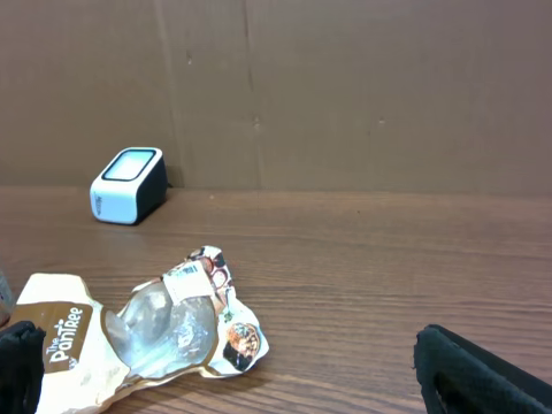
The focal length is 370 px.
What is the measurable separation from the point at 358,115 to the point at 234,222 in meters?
0.24

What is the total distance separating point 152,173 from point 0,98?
42.7 centimetres

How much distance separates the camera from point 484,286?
1.298 feet

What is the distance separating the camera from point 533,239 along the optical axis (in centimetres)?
47.0

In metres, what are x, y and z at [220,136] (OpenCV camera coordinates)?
(-0.096, -0.121, 0.631)

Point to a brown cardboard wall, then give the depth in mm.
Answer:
(357,93), 558 mm

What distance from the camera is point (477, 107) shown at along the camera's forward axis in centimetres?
53.6

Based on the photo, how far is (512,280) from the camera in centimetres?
40.3

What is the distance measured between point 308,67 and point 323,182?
0.18m

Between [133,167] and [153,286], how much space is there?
287 mm

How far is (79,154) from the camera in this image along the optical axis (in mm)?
716

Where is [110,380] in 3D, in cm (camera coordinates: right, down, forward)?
(-12.6, 13.2, 27.2)

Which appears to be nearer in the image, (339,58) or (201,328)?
(201,328)

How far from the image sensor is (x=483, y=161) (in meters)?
0.57

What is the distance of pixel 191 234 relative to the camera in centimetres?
52.5

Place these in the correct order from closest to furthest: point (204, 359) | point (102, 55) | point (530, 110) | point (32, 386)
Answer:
point (32, 386), point (204, 359), point (530, 110), point (102, 55)

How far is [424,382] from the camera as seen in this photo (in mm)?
94
